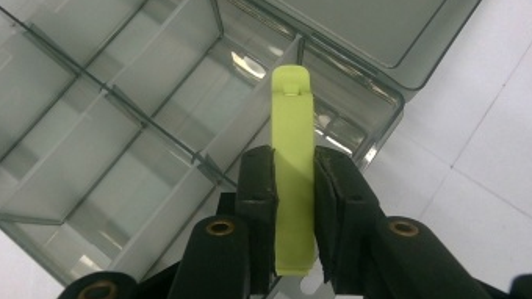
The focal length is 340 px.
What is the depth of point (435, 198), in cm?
16.1
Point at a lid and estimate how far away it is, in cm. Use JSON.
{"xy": [393, 21], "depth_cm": 17.8}
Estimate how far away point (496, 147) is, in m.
0.17
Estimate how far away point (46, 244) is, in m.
0.16
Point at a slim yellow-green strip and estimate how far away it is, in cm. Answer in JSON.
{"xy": [291, 111], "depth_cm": 10.3}
